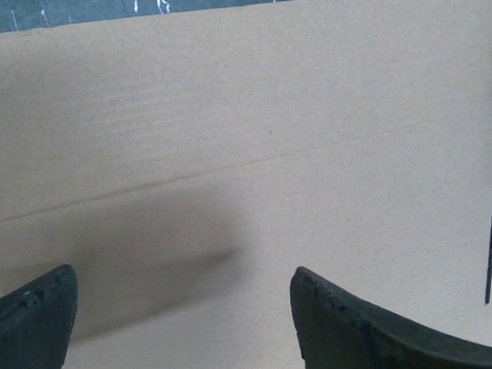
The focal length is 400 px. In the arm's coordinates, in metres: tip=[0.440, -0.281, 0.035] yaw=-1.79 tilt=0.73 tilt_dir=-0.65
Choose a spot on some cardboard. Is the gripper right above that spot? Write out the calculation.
Cardboard: pixel (199, 150)
Where the gripper would land: (169, 259)
Gap right in the image ≈ 0.012 m
Gap up in the image ≈ 0.044 m
Image right, in the arm's axes = (cos(yaw), sin(yaw)) = (cos(-1.79), sin(-1.79)) = (-0.217, -0.976)
Image up, in the arm's axes = (-sin(yaw), cos(yaw)) = (0.976, -0.217)
Move = gap right · image right + gap up · image up = 0.012 · (-0.217, -0.976) + 0.044 · (0.976, -0.217) = (0.040, -0.021) m
New position = tip + move = (0.440, -0.281) + (0.040, -0.021) = (0.480, -0.302) m
Distance to move = √(0.040² + (-0.021)²) = 0.045 m
Lined up (within 0.02 m)? 0.045 ≥ 0.02, so no
